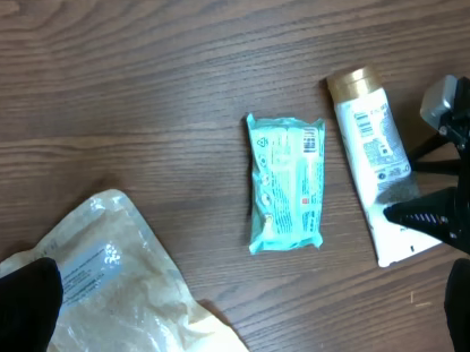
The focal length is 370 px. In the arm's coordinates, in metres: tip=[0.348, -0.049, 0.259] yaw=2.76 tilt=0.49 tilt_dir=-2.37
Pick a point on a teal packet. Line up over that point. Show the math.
Teal packet: pixel (287, 140)
Where the gripper would land: (188, 180)
Offset right in the picture ≈ 0.091 m
Offset up in the picture ≈ 0.040 m
Picture right, in the arm's axes = (cos(yaw), sin(yaw)) = (cos(2.76), sin(2.76)) = (-0.928, 0.372)
Picture up, in the arm's axes = (-sin(yaw), cos(yaw)) = (-0.372, -0.928)
Move = offset right · picture right + offset up · picture up = 0.091 · (-0.928, 0.372) + 0.040 · (-0.372, -0.928) = (-0.099, -0.003) m
Goal = tip + move = (0.348, -0.049) + (-0.099, -0.003) = (0.249, -0.052) m
Length of the move = √((-0.099)² + (-0.003)²) = 0.099 m
Lined up before the move (within 0.02 m)? 0.099 ≥ 0.02, so no
